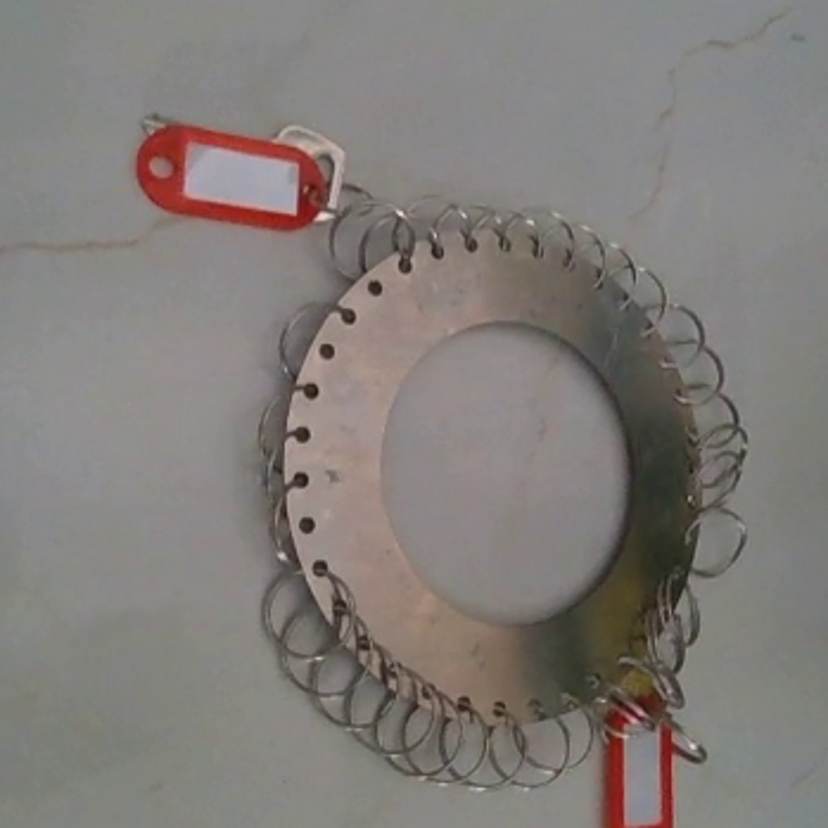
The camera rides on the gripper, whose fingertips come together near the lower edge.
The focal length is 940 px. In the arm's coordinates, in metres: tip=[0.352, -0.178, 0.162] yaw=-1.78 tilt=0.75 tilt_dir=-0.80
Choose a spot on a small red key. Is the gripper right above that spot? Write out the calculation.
Small red key: at (198, 172)
Spot straight below the gripper: (147, 687)
Offset right in the image ≈ 0.008 m
Offset up in the image ≈ 0.127 m
Image right, in the arm's axes = (cos(yaw), sin(yaw)) = (cos(-1.78), sin(-1.78)) = (-0.208, -0.978)
Image up, in the arm's axes = (-sin(yaw), cos(yaw)) = (0.978, -0.208)
Move = offset right * image right + offset up * image up = 0.008 * (-0.208, -0.978) + 0.127 * (0.978, -0.208) = (0.123, -0.034) m
New position = tip + move = (0.352, -0.178) + (0.123, -0.034) = (0.475, -0.212) m
Distance to move = sqrt(0.123^2 + (-0.034)^2) = 0.128 m
Lined up (within 0.02 m)? 0.128 >= 0.02, so no
